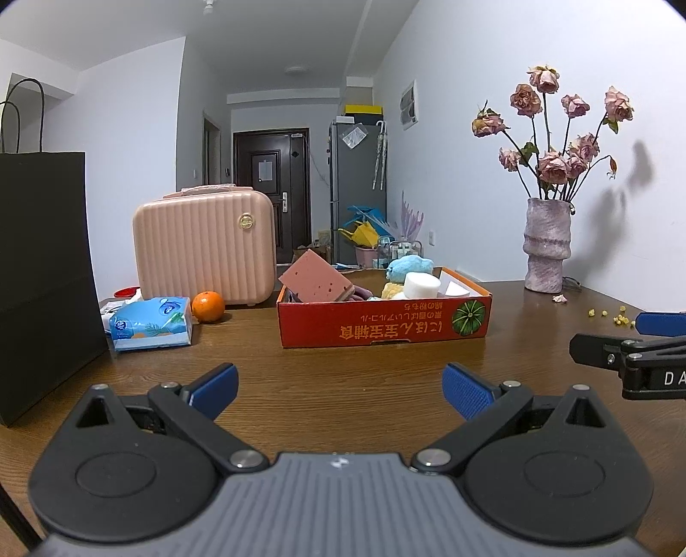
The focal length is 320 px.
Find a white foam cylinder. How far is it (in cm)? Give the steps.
Position in the image: (422, 285)
Opposite edges: (403, 285), (439, 287)
Size in pixels = √((439 − 403)² + (287 − 285)²) = 36 px
True size ≈ 6.1 cm
Distance from the camera = focal length × true size ÷ size in pixels = 320 × 6.1 ÷ 36 = 54.2 cm
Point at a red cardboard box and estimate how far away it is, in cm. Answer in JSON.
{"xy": [384, 327], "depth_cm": 46.4}
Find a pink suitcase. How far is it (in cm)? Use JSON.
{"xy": [204, 253], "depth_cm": 60.2}
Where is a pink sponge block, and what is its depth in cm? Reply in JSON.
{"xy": [315, 278], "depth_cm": 48.4}
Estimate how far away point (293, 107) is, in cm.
436.0
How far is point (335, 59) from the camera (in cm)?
308.8
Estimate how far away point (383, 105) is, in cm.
299.7
